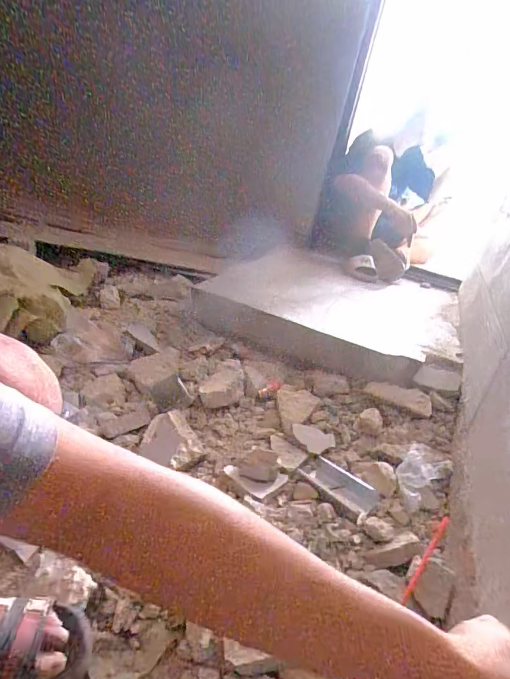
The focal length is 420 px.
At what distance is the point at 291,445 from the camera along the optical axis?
927mm

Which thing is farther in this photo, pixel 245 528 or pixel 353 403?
pixel 353 403

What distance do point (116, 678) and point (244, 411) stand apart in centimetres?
56.0

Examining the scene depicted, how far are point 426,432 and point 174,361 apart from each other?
662mm

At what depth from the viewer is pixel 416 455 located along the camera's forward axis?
883 millimetres

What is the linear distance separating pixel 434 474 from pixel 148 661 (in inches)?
23.55

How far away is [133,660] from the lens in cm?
53.2

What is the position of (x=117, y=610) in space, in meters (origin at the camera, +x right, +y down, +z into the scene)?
(-0.186, 0.366, 0.563)

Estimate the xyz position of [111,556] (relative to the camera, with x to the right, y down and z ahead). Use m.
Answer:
(-0.084, 0.126, 0.243)

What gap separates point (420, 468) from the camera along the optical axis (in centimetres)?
85.4

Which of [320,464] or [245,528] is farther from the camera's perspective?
[320,464]

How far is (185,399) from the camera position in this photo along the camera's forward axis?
3.251 feet

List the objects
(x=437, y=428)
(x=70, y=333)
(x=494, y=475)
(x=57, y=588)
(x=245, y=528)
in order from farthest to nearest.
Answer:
(x=70, y=333) → (x=437, y=428) → (x=494, y=475) → (x=57, y=588) → (x=245, y=528)

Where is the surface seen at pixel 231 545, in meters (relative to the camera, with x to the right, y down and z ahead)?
(-0.014, 0.123, 0.250)

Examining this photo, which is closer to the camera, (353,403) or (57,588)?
(57,588)

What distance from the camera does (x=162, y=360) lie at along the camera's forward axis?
115.0cm

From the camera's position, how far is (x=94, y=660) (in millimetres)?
506

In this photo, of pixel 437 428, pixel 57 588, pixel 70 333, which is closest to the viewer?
pixel 57 588

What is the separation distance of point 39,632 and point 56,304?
0.787 meters

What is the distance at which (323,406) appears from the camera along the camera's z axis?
103.8cm

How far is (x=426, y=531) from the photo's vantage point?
78.4 centimetres

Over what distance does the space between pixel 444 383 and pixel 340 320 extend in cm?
38.2

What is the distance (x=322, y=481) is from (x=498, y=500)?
329 mm
